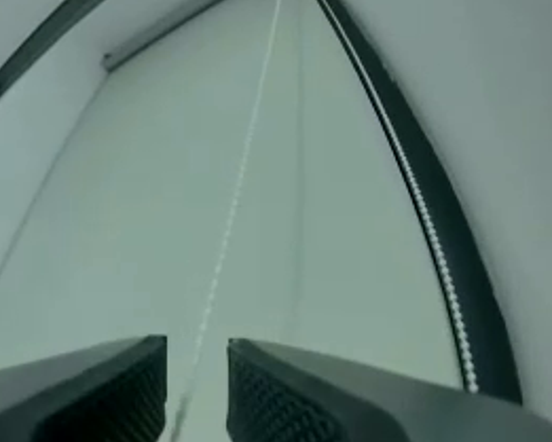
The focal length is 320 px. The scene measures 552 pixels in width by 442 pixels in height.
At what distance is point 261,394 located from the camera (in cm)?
8.9

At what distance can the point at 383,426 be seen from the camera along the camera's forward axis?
6.1 centimetres

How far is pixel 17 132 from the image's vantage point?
0.626 m

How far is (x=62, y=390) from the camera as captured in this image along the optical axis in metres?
0.057

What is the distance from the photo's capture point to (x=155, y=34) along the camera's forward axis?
0.912 m

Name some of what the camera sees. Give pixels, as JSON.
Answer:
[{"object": "chain", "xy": [235, 201]}]

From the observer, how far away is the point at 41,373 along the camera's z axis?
62 millimetres

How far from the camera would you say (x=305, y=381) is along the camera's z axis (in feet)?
0.256

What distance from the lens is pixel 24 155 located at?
0.639m
